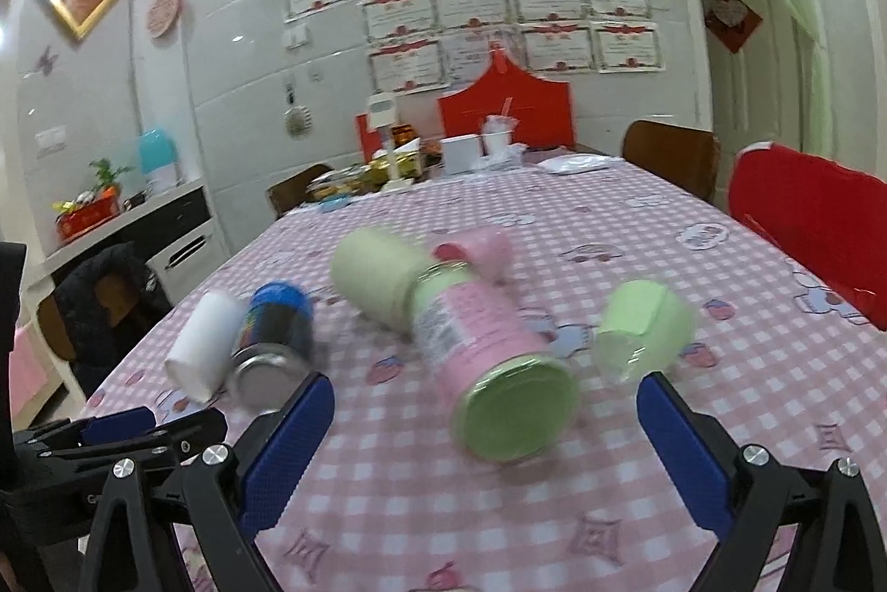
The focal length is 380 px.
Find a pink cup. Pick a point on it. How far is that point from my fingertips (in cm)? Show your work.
Where the fingertips would meet: at (486, 375), depth: about 12.9 cm
Pink cup: at (484, 246), depth: about 34.5 cm
Ahead = object depth - fingertip depth = 34.5 - 12.9 = 21.6 cm
Right of the fingertips: about 0.0 cm
Down from the fingertips: about -5.7 cm
Distance = sqrt(ahead^2 + right^2 + down^2) = sqrt(21.6^2 + 0.0^2 + (-5.7)^2) = 22.3 cm
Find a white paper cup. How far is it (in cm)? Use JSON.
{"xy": [196, 363], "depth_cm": 23.6}
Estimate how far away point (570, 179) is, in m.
0.729
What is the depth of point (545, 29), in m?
1.144
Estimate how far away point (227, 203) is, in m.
1.346
